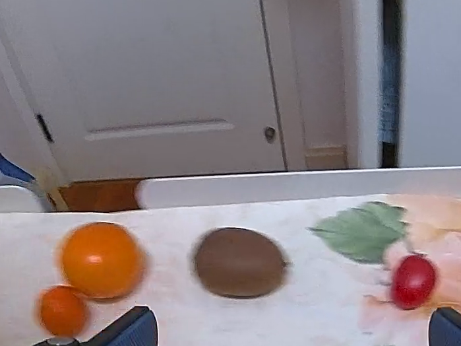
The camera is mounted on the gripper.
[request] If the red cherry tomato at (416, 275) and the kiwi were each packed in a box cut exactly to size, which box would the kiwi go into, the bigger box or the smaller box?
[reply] the bigger box
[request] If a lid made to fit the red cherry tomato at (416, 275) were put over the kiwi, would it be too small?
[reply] yes
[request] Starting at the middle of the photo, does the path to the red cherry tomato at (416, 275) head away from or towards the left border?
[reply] away from
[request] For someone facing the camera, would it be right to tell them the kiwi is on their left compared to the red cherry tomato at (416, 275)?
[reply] no
